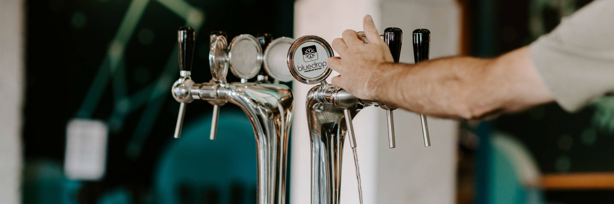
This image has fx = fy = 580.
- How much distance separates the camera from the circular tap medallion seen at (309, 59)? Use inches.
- 38.0 inches.
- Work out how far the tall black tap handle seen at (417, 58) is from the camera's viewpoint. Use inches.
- 37.7 inches.
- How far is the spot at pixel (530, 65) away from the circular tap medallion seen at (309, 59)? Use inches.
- 14.0 inches.
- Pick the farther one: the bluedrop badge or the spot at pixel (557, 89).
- The bluedrop badge.
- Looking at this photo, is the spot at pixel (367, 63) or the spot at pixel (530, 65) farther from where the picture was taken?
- The spot at pixel (367, 63).
